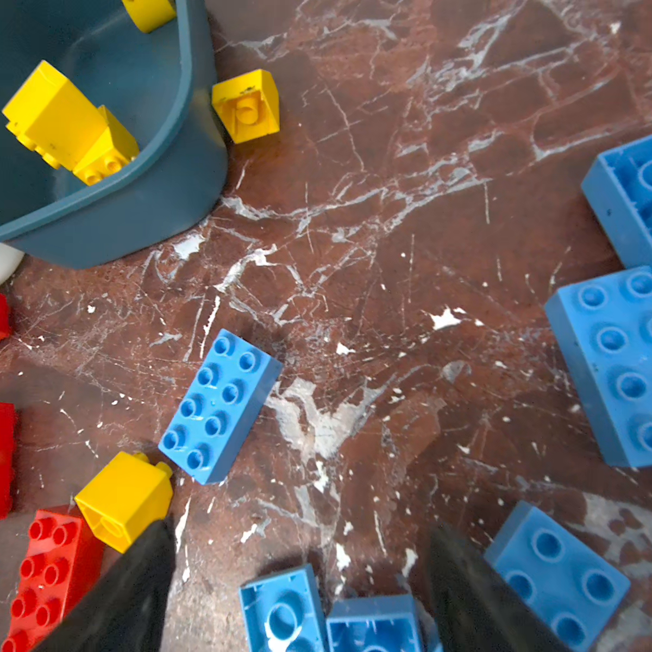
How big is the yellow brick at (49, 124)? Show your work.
Real size: about 4.4 cm
Edge pixels: (30, 149), (78, 89)
Apparent size = sqrt((78 - 30)^2 + (149 - 89)^2) = 77 px
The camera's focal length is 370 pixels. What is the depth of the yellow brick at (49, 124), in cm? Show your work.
Depth = focal length * real size / apparent size = 370 * 4.4 / 77 = 21.1 cm
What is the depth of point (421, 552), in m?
0.152
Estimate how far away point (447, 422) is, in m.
0.162
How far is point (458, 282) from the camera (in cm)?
17.6
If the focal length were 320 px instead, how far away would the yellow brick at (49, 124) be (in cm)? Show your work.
Depth = focal length * real size / apparent size = 320 * 4.4 / 77 = 18.3 cm
